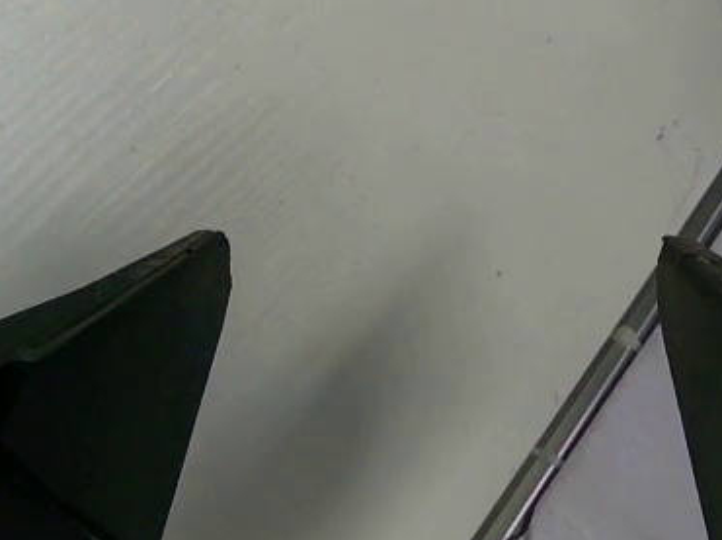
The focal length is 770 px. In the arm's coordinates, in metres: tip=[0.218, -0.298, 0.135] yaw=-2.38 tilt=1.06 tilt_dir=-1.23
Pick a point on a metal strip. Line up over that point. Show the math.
Metal strip: pixel (510, 515)
Where the gripper would land: (235, 224)
Offset right in the image ~ 0.116 m
Offset up in the image ~ -0.123 m
Image right, in the arm's axes = (cos(yaw), sin(yaw)) = (cos(-2.38), sin(-2.38)) = (-0.724, -0.690)
Image up, in the arm's axes = (-sin(yaw), cos(yaw)) = (0.690, -0.724)
Move = offset right * image right + offset up * image up = 0.116 * (-0.724, -0.690) + (-0.123) * (0.690, -0.724) = (-0.169, 0.009) m
Goal = tip + move = (0.218, -0.298) + (-0.169, 0.009) = (0.049, -0.289) m
Length of the move = sqrt((-0.169)**2 + 0.009**2) = 0.169 m
Lined up before the move (within 0.02 m)? 0.169 >= 0.02, so no
